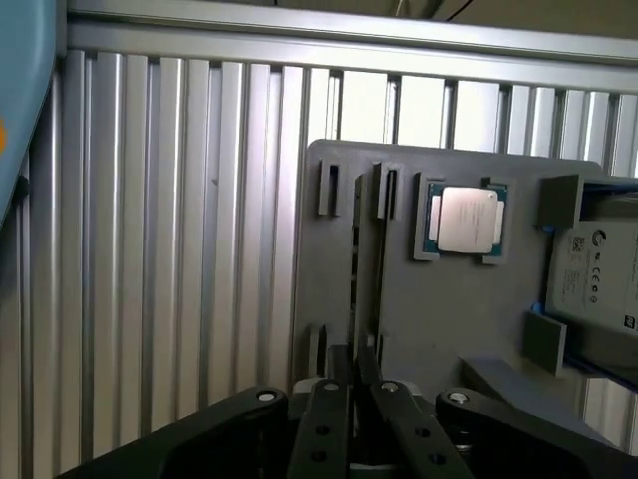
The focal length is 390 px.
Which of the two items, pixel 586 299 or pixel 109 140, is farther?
pixel 109 140

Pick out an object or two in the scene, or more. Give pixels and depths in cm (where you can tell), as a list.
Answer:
- silver processor chip (467, 220): 25.3 cm
- ram (357, 269)
- grey holder (449, 319): 27.2 cm

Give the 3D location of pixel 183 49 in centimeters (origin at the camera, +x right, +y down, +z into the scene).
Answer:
(-8.8, -12.8, 25.5)

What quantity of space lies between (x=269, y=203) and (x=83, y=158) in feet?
0.414

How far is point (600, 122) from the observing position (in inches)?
10.93

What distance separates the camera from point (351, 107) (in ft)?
0.869

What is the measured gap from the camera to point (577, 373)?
0.788ft

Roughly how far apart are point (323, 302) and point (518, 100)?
0.196 meters

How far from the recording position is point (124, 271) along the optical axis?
0.864 ft

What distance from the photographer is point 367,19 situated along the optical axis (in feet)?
0.852

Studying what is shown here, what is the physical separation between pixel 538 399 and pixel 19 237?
335 millimetres

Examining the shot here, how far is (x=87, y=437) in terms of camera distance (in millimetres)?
271

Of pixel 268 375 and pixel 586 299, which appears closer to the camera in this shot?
pixel 586 299

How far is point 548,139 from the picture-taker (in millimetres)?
275

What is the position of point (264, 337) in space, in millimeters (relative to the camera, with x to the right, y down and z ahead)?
(-37, 65, 273)

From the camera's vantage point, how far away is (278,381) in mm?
275

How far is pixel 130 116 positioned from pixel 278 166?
0.103m

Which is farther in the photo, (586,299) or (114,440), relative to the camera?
(114,440)
